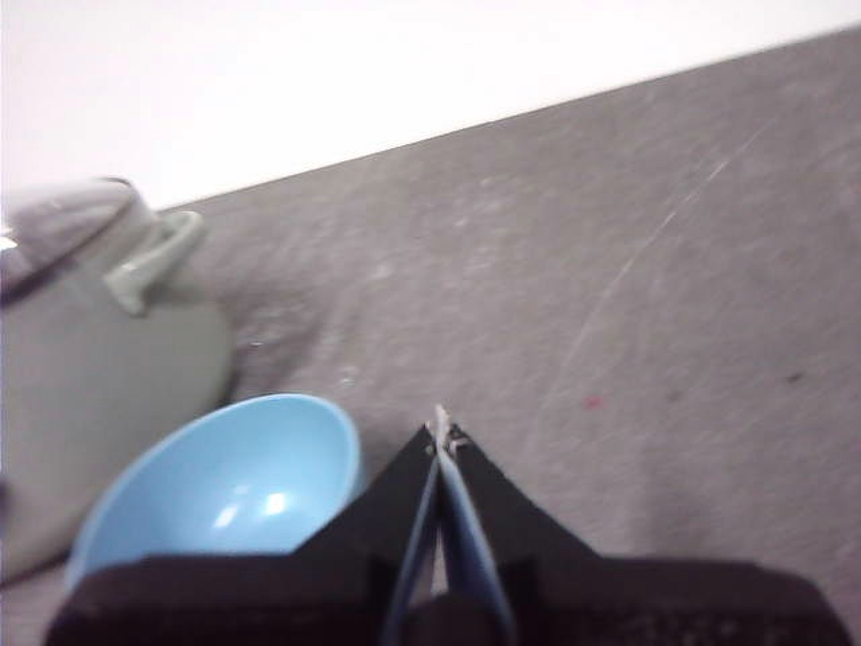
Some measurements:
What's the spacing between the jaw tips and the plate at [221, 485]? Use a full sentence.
Distance from the claw tips to the plate at [221, 485] is estimated at 199mm.
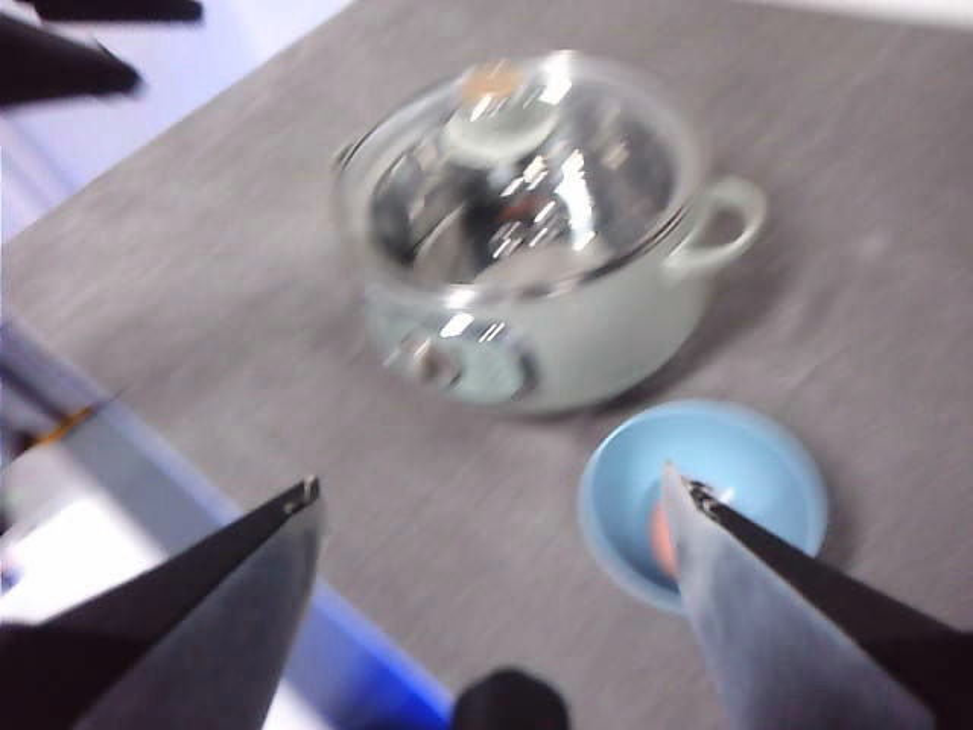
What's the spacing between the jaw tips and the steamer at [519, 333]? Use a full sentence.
Distance from the claw tips to the steamer at [519, 333] is estimated at 254mm.
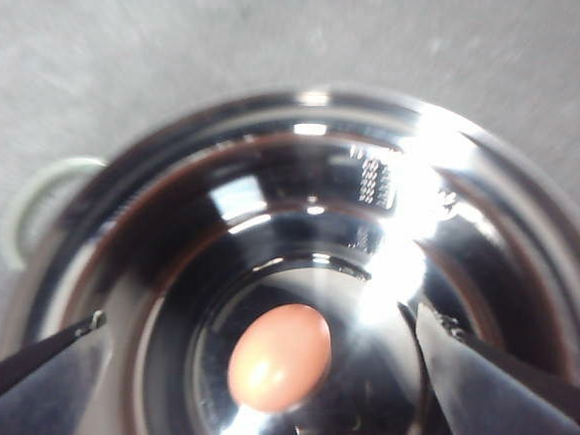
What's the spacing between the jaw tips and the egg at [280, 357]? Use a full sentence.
Distance from the claw tips to the egg at [280, 357] is estimated at 80mm.
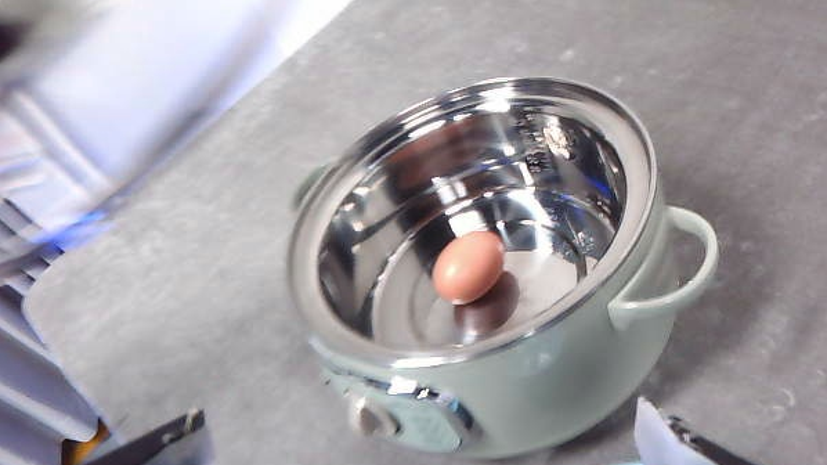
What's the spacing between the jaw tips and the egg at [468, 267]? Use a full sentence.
Distance from the claw tips to the egg at [468, 267] is estimated at 287mm.
